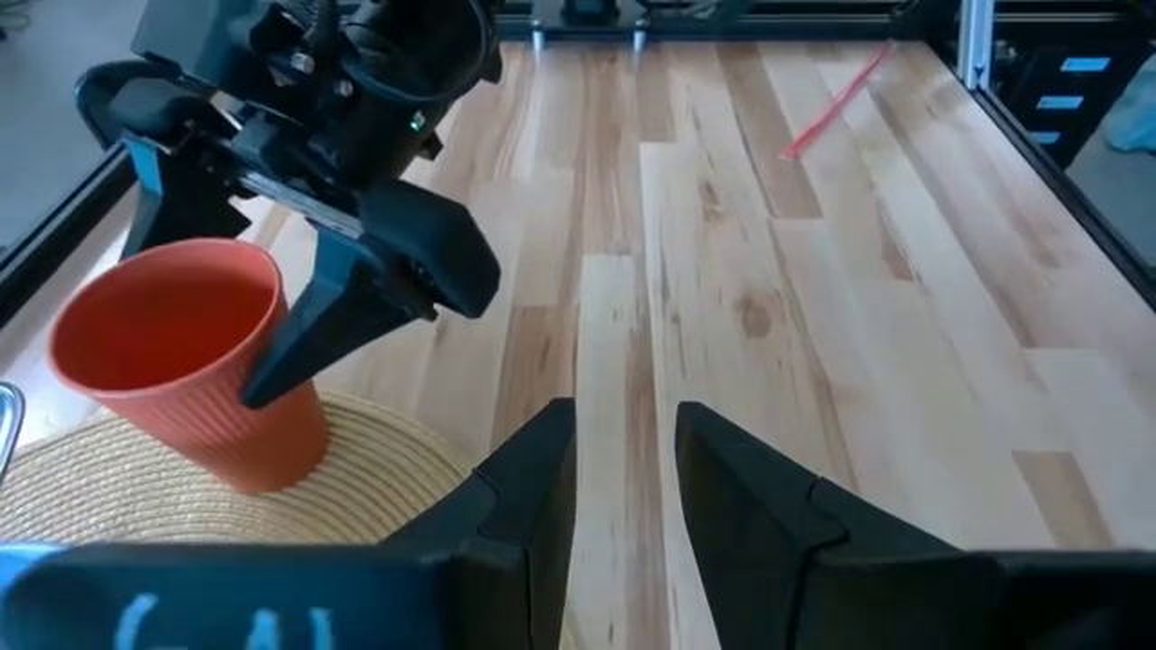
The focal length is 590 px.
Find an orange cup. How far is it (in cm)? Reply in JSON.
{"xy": [163, 331], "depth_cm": 25.5}
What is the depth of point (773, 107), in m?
0.543
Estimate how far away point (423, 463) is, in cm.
30.0
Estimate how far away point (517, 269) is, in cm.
39.8
